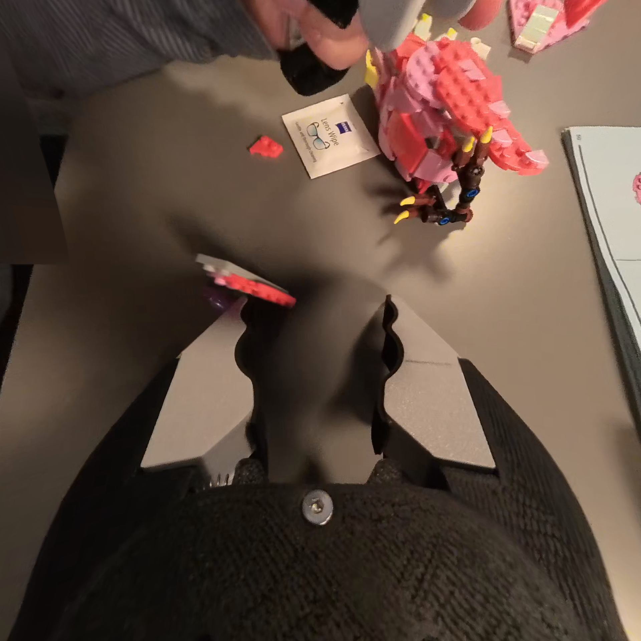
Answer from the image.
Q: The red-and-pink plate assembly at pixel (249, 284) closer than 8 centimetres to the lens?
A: No
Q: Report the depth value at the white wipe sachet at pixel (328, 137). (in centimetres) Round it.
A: 18
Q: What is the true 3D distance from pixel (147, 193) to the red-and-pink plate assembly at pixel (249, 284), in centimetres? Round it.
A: 12
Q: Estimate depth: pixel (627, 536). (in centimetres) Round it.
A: 12
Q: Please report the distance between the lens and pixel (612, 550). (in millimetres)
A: 121
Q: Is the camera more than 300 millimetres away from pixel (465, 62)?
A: No
